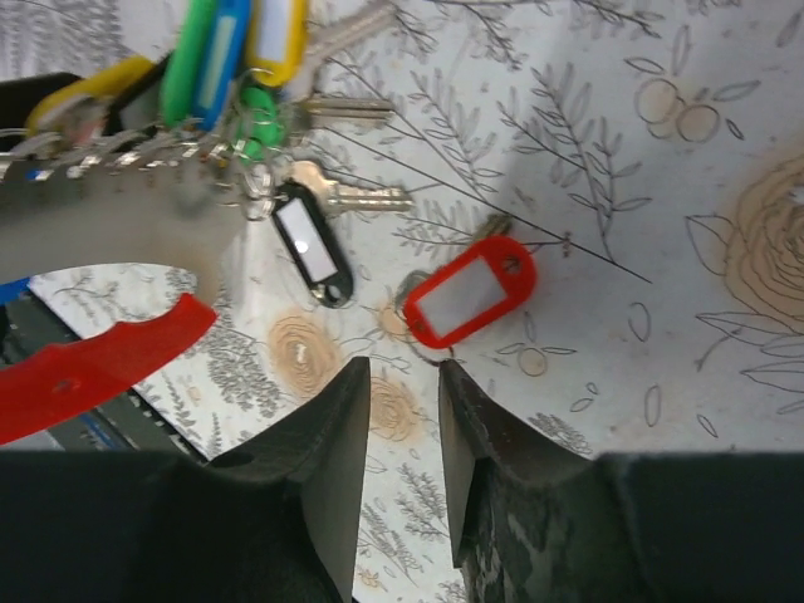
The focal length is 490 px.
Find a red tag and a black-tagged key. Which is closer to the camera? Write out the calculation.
Red tag: at (490, 279), depth ≈ 14.7 cm
Black-tagged key: at (297, 216), depth ≈ 17.6 cm
Comparison: 14.7 < 17.6
Answer: red tag
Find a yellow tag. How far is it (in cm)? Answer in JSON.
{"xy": [278, 28], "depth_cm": 15.5}
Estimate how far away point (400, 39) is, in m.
0.140
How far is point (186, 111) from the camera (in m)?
0.162
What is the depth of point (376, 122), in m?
0.151
